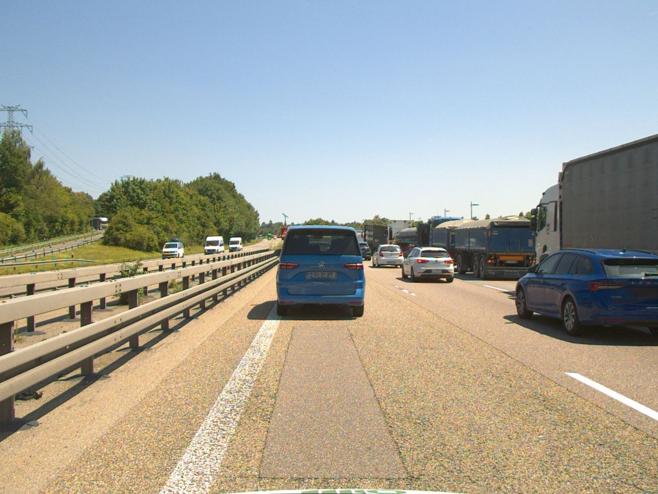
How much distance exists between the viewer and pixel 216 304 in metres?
16.7

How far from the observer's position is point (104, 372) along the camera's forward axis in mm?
7877

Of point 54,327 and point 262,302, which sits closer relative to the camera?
point 54,327

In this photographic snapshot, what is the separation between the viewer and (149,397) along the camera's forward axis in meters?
6.63

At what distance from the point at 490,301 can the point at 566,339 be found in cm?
728

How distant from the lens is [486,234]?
3045 cm

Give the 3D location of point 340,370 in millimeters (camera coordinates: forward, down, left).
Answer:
(8082, 1429, -141)

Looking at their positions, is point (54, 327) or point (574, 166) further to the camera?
point (574, 166)

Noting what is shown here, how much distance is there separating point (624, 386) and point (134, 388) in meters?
5.28

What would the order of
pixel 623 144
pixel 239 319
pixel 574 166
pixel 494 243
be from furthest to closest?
pixel 494 243 → pixel 574 166 → pixel 623 144 → pixel 239 319

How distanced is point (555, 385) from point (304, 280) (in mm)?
6740

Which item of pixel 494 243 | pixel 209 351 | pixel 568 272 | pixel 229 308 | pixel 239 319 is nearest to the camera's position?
pixel 209 351

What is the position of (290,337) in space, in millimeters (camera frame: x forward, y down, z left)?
(10908, 1416, 636)

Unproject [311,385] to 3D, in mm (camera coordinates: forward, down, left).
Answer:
(7234, 1437, 196)

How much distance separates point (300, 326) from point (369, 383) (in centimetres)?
526

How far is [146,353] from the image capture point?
9.18m

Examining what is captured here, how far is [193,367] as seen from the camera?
8.17 m

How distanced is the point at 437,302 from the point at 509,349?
7866 millimetres

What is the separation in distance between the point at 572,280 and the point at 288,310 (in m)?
5.62

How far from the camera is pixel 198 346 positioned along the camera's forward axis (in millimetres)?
9797

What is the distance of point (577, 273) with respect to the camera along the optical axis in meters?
11.8

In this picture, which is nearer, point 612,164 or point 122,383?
point 122,383

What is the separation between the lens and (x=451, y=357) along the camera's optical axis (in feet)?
30.1
